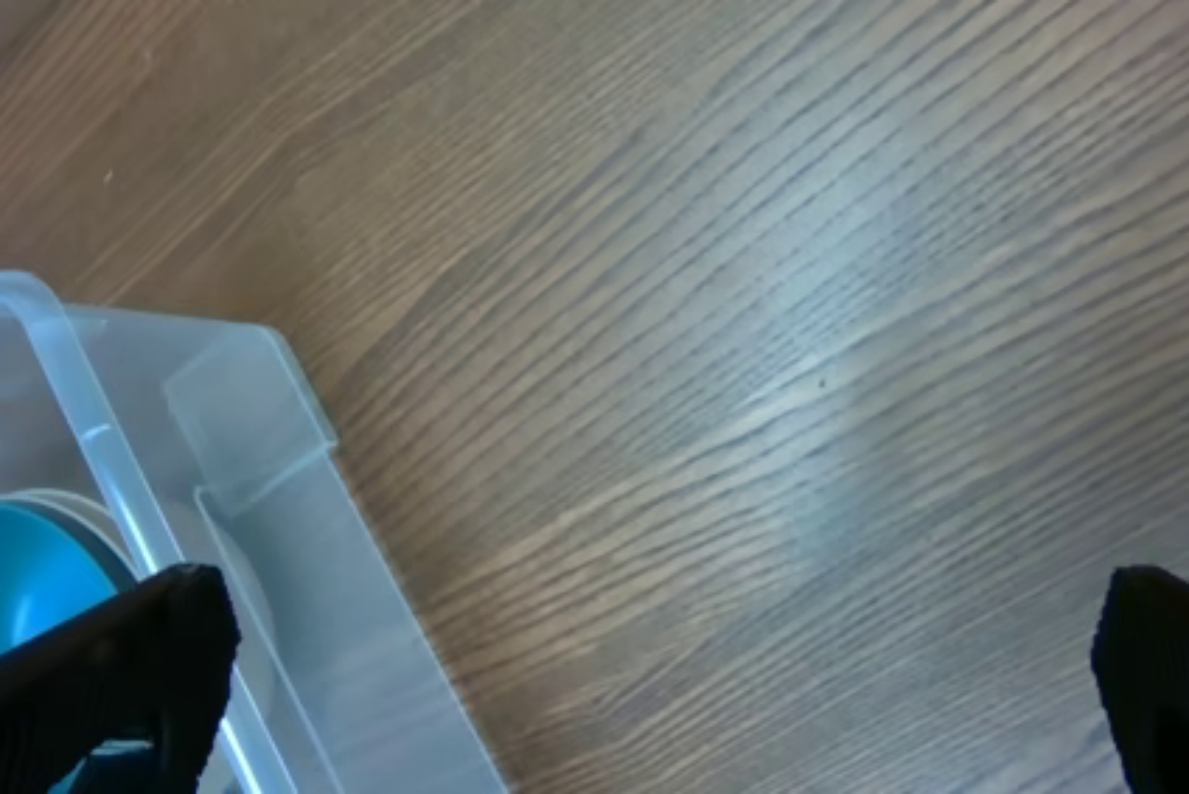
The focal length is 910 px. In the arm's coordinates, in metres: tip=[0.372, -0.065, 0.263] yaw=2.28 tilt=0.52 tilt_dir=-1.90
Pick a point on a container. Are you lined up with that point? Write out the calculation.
Container: at (113, 399)
Spot straight below the gripper: (849, 385)
Offset right in the image: about -0.237 m
Offset up in the image: about -0.002 m
Image right, in the arm's axes = (cos(yaw), sin(yaw)) = (cos(2.28), sin(2.28)) = (-0.651, 0.759)
Image up, in the arm's axes = (-sin(yaw), cos(yaw)) = (-0.759, -0.651)
Move = offset right * image right + offset up * image up = -0.237 * (-0.651, 0.759) + (-0.002) * (-0.759, -0.651) = (0.156, -0.179) m
Goal = tip + move = (0.372, -0.065) + (0.156, -0.179) = (0.528, -0.244) m
Length of the move = sqrt(0.156^2 + (-0.179)^2) = 0.237 m
Lined up (within 0.02 m)? 0.237 >= 0.02, so no
